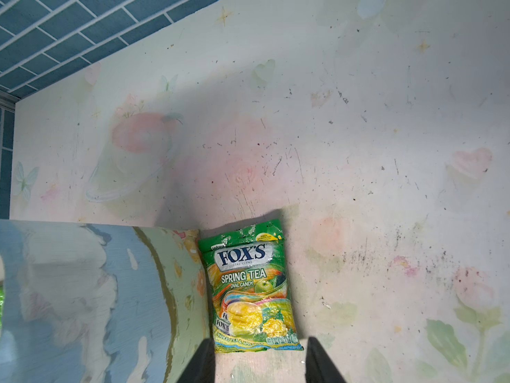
**Question:** From the tips of the fingers, how far is it to the green chip bag at (244, 255)?
**Answer:** Approximately 0.231 m.

